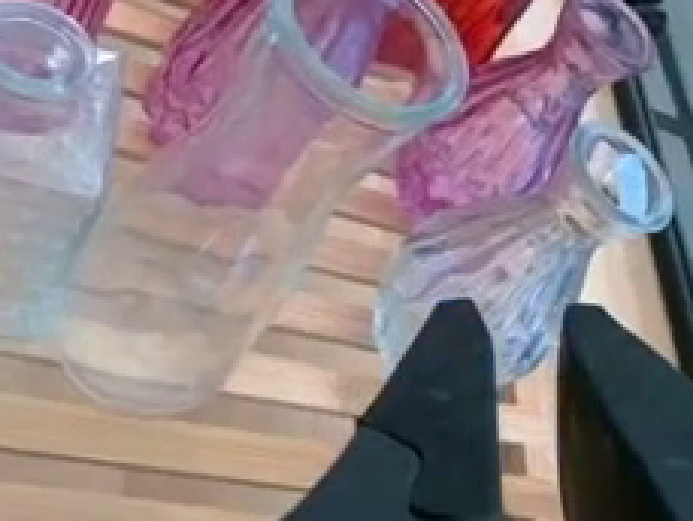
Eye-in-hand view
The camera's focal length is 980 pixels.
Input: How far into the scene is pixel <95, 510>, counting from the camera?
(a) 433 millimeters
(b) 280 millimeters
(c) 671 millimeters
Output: (b)
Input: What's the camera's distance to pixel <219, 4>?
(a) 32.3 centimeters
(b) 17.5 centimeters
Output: (a)
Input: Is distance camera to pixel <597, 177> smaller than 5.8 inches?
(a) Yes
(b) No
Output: (b)
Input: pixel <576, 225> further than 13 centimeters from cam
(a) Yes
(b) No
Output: (a)
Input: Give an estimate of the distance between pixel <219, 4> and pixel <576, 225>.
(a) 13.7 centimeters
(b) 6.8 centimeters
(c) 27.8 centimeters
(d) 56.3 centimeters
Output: (a)
